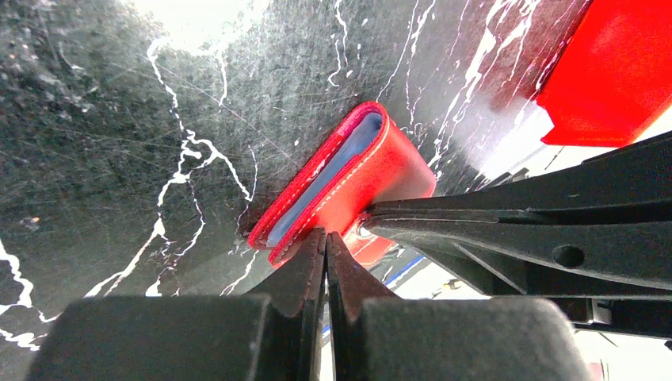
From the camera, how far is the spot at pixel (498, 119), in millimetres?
267 millimetres

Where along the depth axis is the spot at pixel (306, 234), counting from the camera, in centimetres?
14.0 centimetres

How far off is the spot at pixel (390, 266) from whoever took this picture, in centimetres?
36.4 centimetres

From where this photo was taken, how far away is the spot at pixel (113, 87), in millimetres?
70 millimetres

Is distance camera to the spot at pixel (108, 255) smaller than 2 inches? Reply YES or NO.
NO

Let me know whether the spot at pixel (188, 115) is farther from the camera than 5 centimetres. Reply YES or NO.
YES

